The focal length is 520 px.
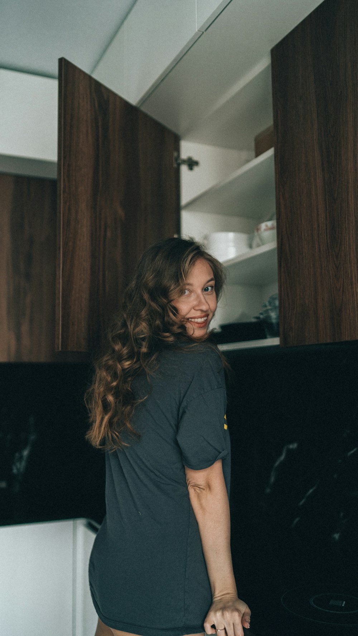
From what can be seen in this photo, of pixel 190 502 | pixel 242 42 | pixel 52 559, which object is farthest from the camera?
pixel 52 559

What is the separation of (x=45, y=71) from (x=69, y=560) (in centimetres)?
198

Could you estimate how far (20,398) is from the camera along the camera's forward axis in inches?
87.2

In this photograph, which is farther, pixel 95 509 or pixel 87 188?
pixel 95 509

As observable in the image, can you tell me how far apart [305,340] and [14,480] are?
1598 mm

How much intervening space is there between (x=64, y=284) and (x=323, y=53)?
804 mm

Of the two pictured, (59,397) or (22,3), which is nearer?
(22,3)

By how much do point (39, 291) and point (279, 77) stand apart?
1360 millimetres

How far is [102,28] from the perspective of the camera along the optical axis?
1.85 meters

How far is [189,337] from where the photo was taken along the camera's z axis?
1.12 m

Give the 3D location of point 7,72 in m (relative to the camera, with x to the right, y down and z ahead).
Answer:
(-0.63, -0.90, 1.89)

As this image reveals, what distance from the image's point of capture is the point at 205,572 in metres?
0.96

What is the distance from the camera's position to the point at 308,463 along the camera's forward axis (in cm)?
143

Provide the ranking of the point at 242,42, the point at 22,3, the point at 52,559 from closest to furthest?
1. the point at 242,42
2. the point at 22,3
3. the point at 52,559

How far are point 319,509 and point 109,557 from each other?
622 millimetres

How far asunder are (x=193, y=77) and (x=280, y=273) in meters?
0.73

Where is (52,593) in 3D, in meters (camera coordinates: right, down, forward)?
(-0.51, 1.10, 2.06)

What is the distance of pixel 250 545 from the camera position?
4.84ft

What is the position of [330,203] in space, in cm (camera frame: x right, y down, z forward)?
(30, -23, 103)

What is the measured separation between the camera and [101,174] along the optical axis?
1.49 m

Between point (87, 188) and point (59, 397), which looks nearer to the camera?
point (87, 188)

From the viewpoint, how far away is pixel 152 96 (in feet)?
5.46

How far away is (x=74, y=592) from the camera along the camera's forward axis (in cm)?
208
